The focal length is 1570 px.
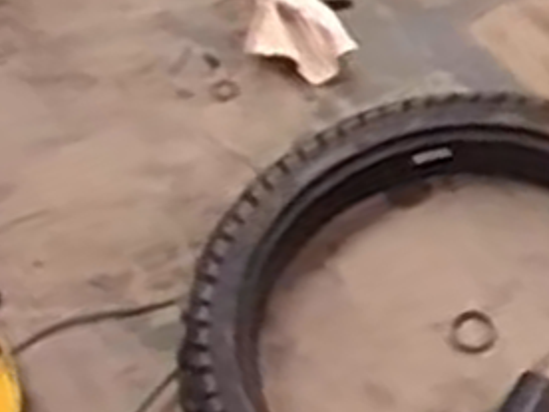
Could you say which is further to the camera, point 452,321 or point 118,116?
point 118,116

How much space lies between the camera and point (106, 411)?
1.021 metres

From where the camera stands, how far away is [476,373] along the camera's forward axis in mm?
1020

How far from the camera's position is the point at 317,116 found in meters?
1.141

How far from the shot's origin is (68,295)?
3.513 feet

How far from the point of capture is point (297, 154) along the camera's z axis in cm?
105.2

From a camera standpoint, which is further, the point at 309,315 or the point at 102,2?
the point at 102,2

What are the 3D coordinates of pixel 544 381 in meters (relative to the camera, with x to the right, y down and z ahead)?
(0.169, 0.110, 0.979)

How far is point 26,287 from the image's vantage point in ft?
3.526

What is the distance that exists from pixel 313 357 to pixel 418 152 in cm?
15.6

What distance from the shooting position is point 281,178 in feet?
3.439

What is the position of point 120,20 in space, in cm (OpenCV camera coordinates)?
(-11.6, -14.0, 119.7)

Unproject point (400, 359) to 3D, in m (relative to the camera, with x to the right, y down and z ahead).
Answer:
(0.083, 0.101, 1.033)

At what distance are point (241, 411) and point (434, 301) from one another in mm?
162

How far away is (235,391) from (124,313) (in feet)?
0.404

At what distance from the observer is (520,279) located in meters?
1.049

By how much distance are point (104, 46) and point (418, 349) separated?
0.342m

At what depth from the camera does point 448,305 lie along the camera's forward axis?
104.4 centimetres

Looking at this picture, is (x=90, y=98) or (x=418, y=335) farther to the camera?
(x=90, y=98)

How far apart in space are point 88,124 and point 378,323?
26.8cm

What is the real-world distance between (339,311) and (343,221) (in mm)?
63
